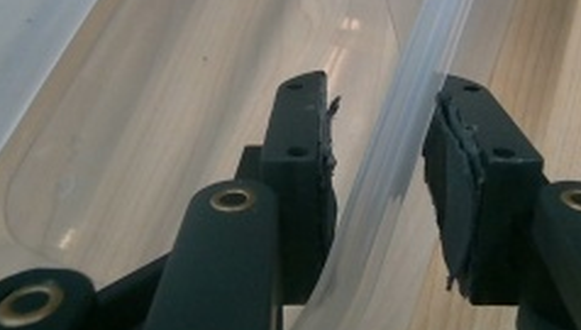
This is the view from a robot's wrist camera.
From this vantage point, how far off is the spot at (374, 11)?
Approximately 8.2 in.
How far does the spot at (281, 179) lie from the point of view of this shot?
I'd say 3.3 in.
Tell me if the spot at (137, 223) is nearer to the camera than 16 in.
yes
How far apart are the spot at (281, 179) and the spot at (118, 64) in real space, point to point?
Just about 7.1 in.
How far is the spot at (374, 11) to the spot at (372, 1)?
~0.2 in
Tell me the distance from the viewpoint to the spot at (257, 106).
Somewhere near 8.3 in.
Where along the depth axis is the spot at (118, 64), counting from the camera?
Close to 9.5 in.
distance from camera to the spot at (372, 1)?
It's about 8.3 in away.
